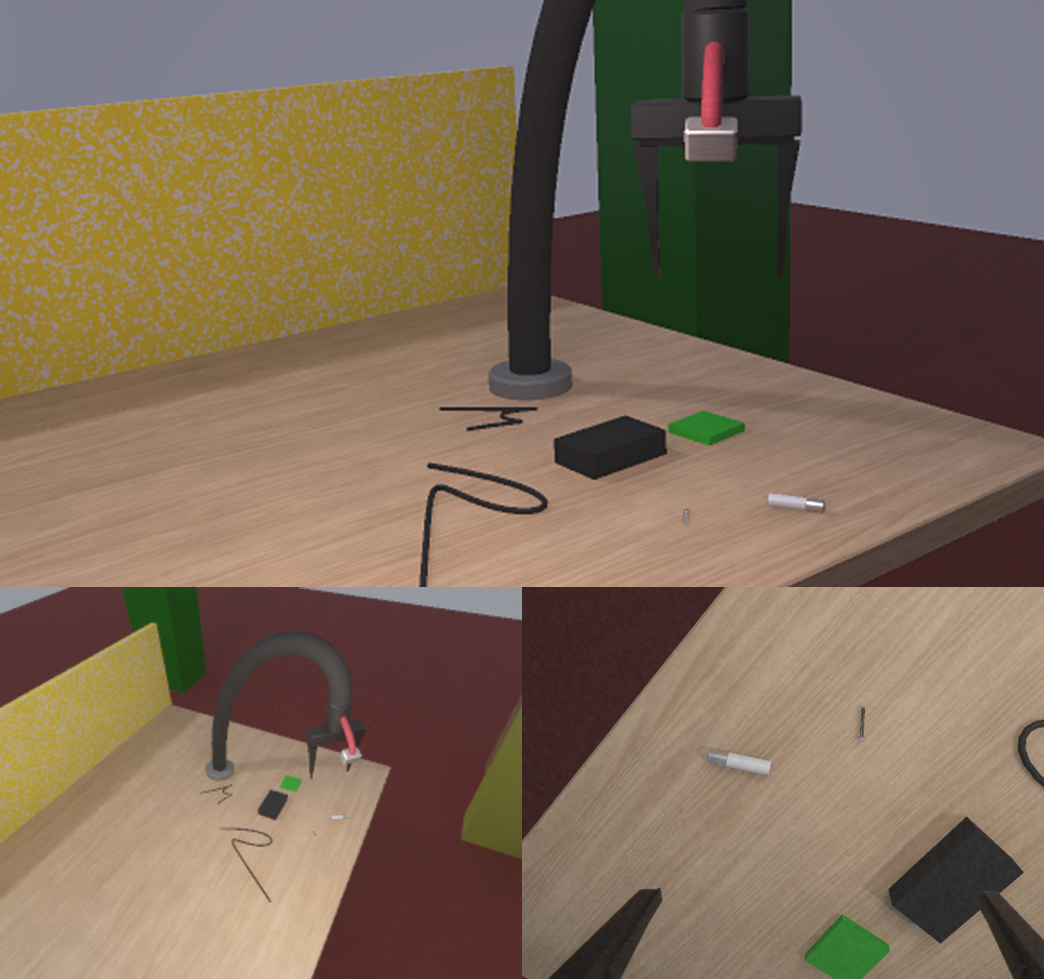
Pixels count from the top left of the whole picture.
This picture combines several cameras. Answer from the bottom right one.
To bring the fingertips to the bolt, the gripper must move three centimetres to the right, one centimetre up and nineteen centimetres forward.
The battery lies ahead of the gripper tips, along the gripper axis, by nineteen centimetres.
The TCP reaches the tile seen at (846, 951) after a tool-frame translation of two centimetres to the right, nineteen centimetres down and nineteen centimetres forward.
The box seen at (952, 881) sits twenty-two centimetres from the gripper's fingertips.
